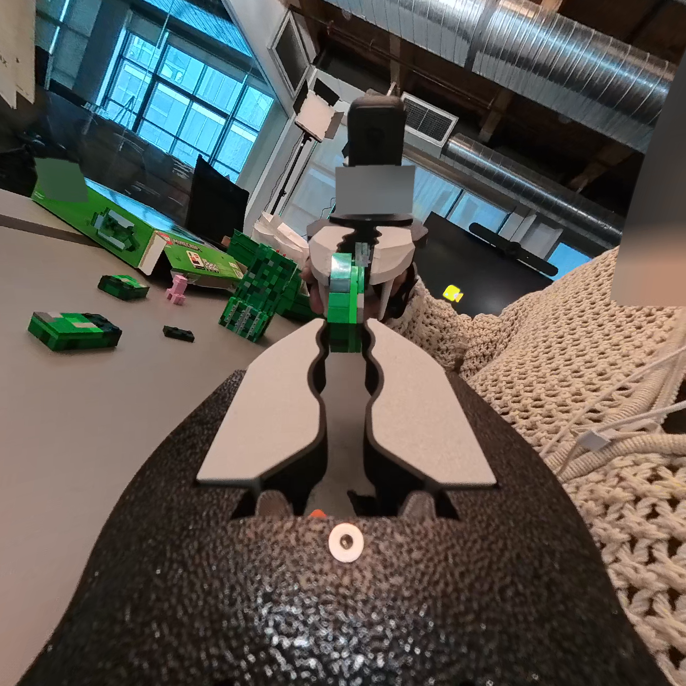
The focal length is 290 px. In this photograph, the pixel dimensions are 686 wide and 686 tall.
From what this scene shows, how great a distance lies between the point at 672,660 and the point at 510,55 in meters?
2.99

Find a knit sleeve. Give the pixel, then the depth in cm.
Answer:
[556, 371], 21.0 cm

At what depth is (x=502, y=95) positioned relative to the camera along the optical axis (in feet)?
9.06

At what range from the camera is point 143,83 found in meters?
4.50

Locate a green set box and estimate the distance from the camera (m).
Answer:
[111, 226], 0.483 m

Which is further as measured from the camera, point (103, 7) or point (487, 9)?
point (103, 7)

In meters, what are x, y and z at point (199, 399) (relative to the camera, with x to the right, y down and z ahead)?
(-0.132, 0.053, 0.266)

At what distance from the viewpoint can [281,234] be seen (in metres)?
0.74

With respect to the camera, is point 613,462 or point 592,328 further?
point 592,328

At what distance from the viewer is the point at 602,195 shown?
10.795 ft

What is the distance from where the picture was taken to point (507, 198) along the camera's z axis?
3.76 metres

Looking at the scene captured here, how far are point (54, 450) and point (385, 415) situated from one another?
0.19m

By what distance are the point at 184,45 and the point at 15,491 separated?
669.8cm

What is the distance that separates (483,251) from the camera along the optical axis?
9.361 ft

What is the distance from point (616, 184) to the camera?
312.3 centimetres

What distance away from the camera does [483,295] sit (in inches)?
112.34

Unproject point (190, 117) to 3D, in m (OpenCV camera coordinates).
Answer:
(-2.406, -3.557, 4.545)

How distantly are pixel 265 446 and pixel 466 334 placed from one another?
32.9 centimetres
